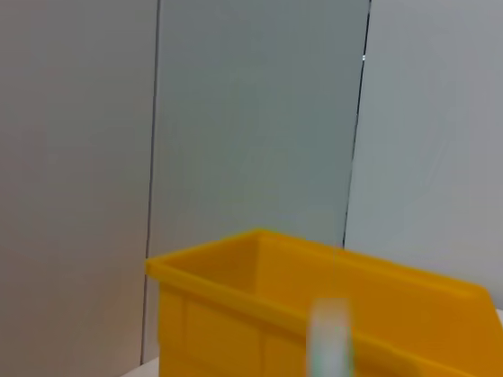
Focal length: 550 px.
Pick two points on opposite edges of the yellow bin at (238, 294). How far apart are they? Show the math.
Real size ~ 22.5 cm
Edges: (159, 307), (493, 307)
Apparent size = 493 - 159 = 334 px
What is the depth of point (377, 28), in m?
0.757
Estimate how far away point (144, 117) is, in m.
0.428
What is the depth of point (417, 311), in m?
0.398
